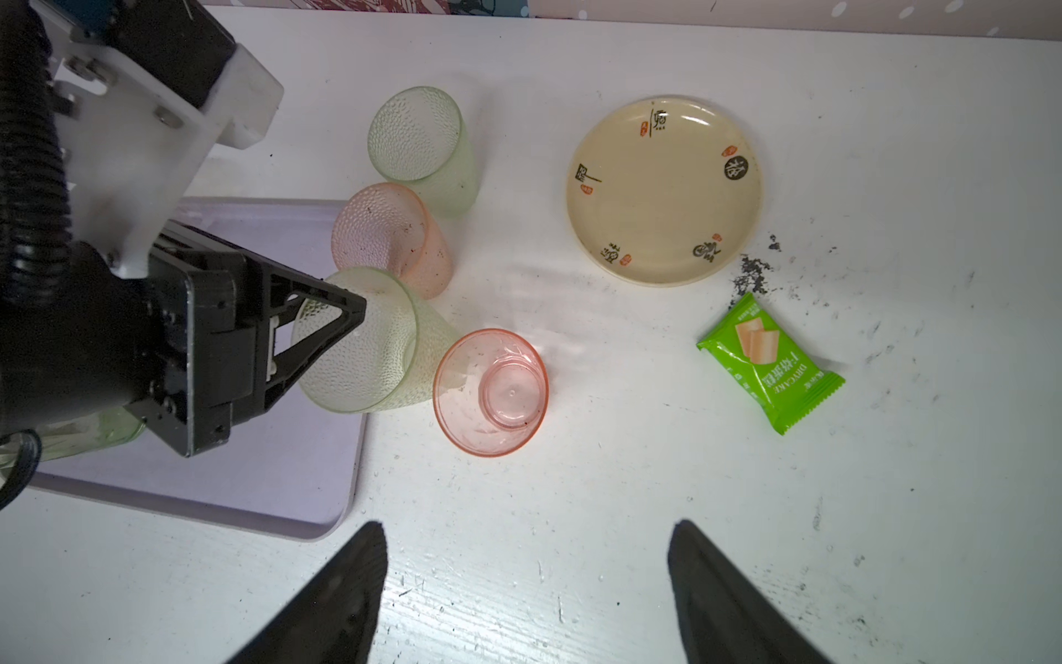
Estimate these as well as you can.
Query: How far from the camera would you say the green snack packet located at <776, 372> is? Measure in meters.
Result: 0.259 m
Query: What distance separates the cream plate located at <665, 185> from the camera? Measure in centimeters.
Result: 31.1 cm
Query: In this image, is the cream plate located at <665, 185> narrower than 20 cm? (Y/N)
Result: Y
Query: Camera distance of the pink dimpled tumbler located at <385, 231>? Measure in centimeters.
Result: 28.9 cm
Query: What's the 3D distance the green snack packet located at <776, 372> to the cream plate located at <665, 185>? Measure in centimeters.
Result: 16.0 cm
